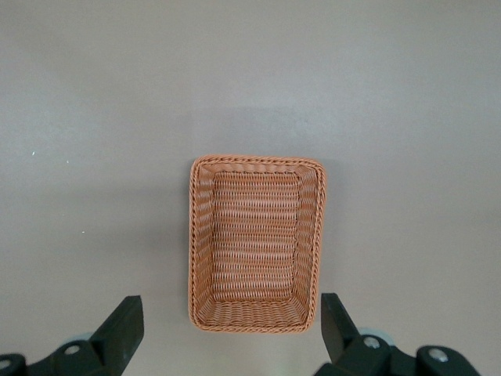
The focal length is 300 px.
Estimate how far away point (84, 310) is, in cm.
62.6
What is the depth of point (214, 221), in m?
0.603
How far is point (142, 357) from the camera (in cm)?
64.5
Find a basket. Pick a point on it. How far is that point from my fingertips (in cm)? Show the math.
Where the fingertips would meet: at (232, 299), depth: about 16.4 cm
Basket: at (256, 207), depth: about 60.0 cm
Ahead = object depth - fingertip depth = 60.0 - 16.4 = 43.6 cm
Right of the fingertips: about 1.8 cm
Down from the fingertips: about -2.4 cm
Straight-line distance = sqrt(ahead^2 + right^2 + down^2) = sqrt(43.6^2 + 1.8^2 + (-2.4)^2) = 43.7 cm
